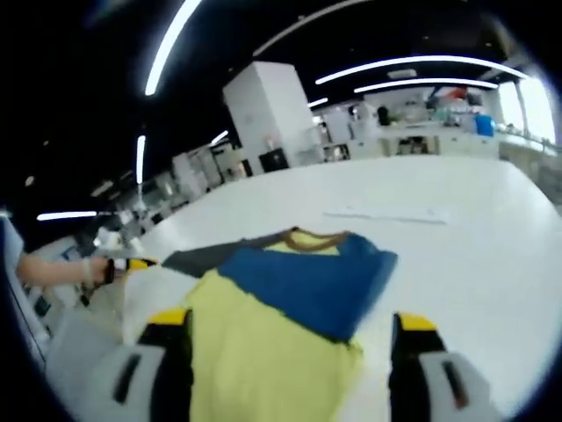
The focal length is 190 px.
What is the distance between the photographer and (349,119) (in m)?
2.02

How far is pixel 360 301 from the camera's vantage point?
188 millimetres

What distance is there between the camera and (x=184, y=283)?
37.0 cm

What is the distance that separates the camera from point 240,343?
19.3cm

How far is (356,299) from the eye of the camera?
0.19 m

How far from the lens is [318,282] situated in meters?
0.25

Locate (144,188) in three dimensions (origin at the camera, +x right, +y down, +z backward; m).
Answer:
(-4.668, -1.234, -4.480)

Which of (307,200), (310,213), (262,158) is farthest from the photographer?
(262,158)

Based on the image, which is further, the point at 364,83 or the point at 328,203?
the point at 364,83

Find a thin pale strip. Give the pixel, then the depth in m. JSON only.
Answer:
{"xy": [386, 214], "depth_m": 0.358}

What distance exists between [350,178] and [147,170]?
6.33 meters

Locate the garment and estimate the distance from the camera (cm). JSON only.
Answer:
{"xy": [290, 308], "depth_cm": 22.5}

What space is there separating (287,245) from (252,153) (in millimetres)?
3152

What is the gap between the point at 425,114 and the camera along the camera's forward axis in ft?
12.17

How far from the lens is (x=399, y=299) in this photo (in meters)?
0.18

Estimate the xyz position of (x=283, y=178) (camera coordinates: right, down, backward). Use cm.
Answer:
(-3.6, -27.6, -103.6)

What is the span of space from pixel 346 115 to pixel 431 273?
7.929ft

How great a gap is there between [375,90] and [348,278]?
704.9cm

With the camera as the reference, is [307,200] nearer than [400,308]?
No
